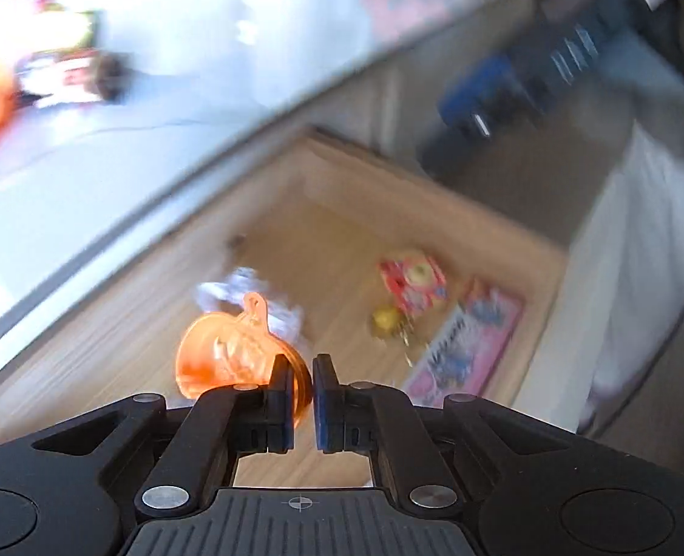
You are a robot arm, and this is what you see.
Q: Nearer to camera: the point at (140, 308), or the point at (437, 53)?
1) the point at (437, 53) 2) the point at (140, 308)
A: 2) the point at (140, 308)
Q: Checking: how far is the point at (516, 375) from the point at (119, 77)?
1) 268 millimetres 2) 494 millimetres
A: 1) 268 millimetres
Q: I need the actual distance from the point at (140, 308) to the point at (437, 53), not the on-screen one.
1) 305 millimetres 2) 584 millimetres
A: 1) 305 millimetres
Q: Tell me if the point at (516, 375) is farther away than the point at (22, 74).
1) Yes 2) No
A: 1) Yes
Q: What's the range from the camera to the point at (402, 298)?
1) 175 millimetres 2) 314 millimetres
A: 2) 314 millimetres
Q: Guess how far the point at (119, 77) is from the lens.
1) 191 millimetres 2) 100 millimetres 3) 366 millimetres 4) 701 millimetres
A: 1) 191 millimetres
